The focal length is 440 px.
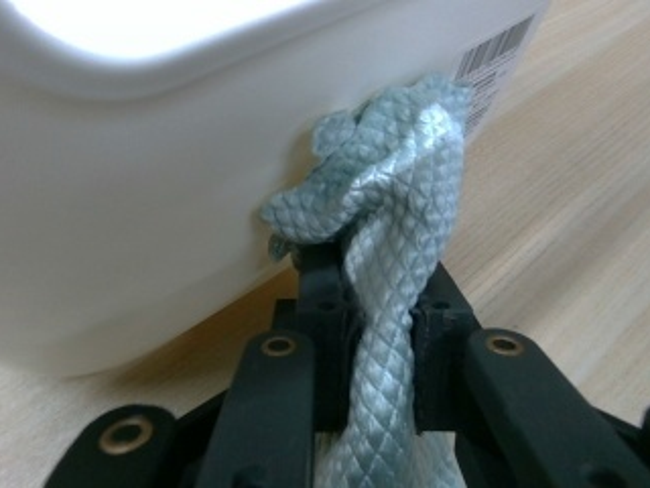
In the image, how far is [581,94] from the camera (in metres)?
0.184

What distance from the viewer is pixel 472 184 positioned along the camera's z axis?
6.15 inches

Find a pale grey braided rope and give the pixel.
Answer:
(395, 200)

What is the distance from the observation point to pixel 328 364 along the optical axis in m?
0.077

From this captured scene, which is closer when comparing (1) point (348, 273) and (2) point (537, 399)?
(2) point (537, 399)

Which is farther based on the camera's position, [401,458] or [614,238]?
[614,238]

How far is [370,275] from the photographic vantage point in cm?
8.4

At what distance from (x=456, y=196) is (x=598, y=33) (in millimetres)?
185

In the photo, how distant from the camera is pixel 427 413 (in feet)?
0.255

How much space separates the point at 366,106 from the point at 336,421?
0.058 meters

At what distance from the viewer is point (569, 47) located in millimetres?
201

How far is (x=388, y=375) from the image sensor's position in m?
0.076

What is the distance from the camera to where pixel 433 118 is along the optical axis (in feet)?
0.278

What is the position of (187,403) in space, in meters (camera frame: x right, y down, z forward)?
(-0.035, 0.041, 0.114)

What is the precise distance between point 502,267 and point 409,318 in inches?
2.84

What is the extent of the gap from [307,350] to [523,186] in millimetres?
120

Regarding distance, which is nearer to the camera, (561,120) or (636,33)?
(561,120)

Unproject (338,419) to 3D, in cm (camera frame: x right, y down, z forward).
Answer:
(0.2, 3.1, 7.7)
